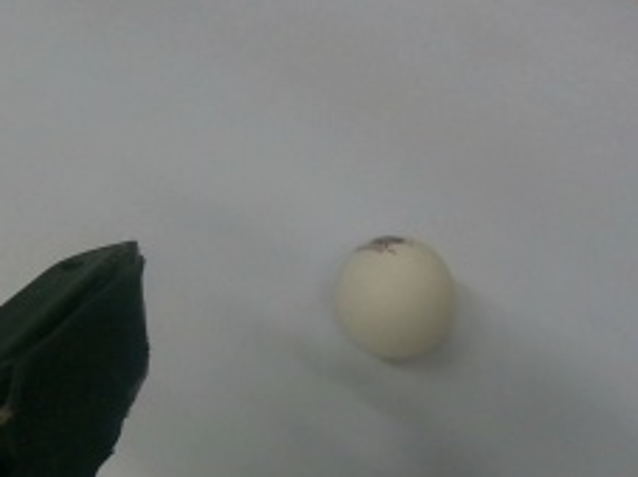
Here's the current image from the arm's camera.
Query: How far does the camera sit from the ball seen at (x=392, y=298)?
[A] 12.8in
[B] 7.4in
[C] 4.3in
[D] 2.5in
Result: [B] 7.4in
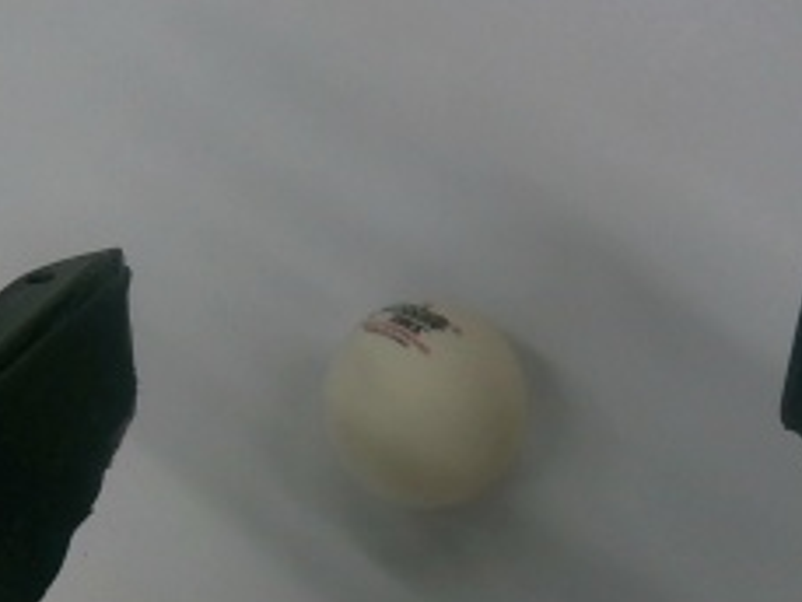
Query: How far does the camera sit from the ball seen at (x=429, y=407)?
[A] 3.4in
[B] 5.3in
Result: [B] 5.3in
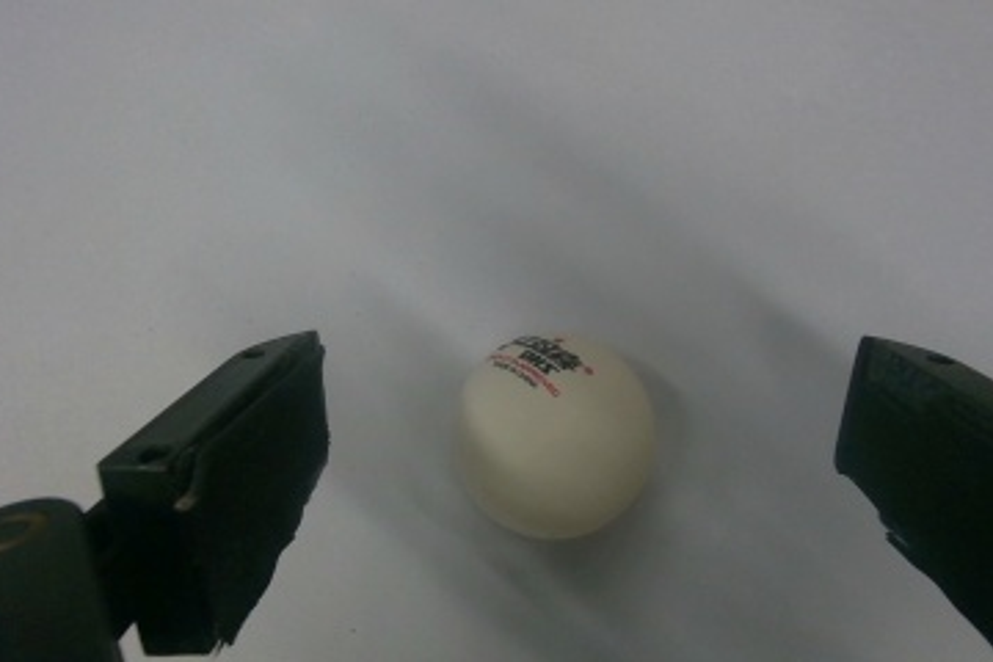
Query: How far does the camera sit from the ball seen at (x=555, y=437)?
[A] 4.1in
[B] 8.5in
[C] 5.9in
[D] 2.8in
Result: [A] 4.1in
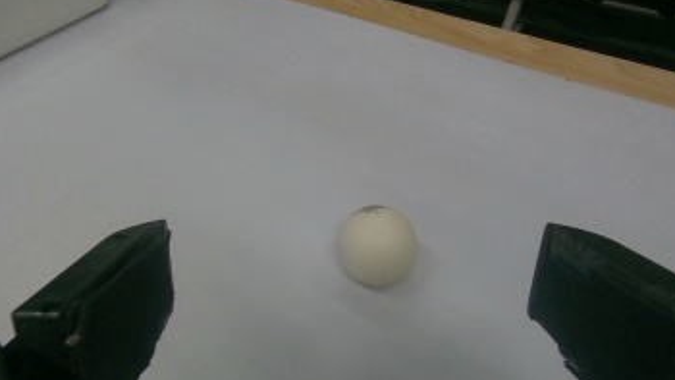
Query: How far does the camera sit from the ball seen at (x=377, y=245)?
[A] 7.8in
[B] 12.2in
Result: [A] 7.8in
